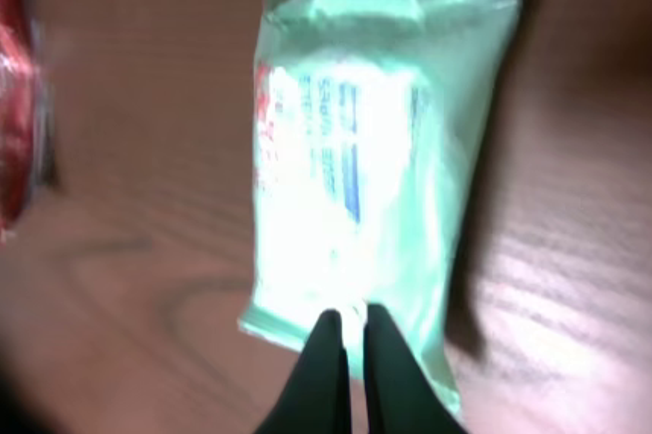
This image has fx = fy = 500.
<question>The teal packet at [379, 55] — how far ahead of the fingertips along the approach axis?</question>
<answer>Roughly 2.0 inches.</answer>
